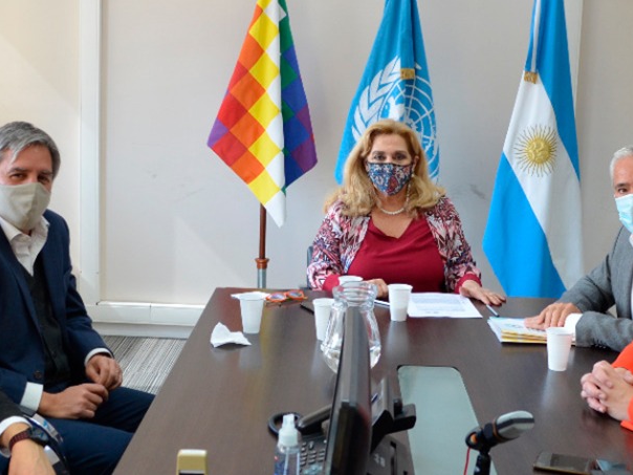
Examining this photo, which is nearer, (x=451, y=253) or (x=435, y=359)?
(x=435, y=359)

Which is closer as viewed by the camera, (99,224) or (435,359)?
(435,359)

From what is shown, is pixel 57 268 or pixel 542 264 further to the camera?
pixel 542 264

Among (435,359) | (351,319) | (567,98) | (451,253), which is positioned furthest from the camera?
(567,98)

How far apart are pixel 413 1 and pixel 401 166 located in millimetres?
1265

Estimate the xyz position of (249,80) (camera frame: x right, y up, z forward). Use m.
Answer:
(-0.28, 0.67, 4.21)

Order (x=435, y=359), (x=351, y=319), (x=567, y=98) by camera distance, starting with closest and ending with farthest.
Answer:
(x=351, y=319), (x=435, y=359), (x=567, y=98)

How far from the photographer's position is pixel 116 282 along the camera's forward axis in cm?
484

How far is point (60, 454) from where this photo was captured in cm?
187

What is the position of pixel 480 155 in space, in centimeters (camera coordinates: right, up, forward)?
(77, 38, 455)

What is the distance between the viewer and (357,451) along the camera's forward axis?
922mm

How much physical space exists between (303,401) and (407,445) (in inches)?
10.7

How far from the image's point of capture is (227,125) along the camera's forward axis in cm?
423

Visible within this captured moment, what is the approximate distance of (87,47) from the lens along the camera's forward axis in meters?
4.57

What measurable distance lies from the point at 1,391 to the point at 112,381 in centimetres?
53

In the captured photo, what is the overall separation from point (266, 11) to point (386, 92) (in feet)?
2.04

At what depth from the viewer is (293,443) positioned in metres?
1.41

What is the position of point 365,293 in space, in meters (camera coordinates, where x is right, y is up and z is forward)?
(0.11, -0.13, 2.21)

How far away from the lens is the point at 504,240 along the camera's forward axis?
4.22 m

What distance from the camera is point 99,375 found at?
2.39m

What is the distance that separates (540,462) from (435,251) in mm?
1745

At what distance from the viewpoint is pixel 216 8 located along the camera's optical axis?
4.53 m

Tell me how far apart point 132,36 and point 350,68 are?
1025mm
